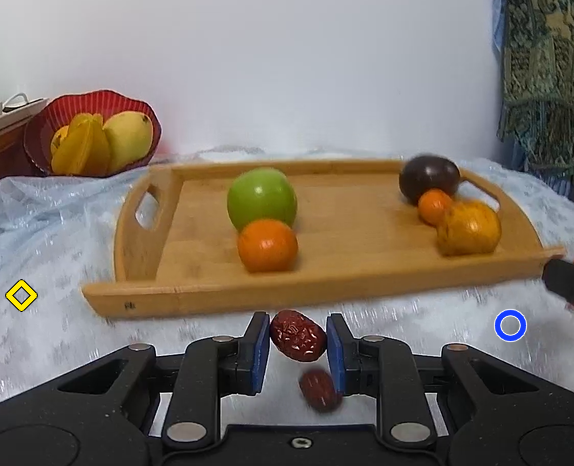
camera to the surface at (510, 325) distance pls 23.4cm
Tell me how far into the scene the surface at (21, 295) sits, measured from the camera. 26.3cm
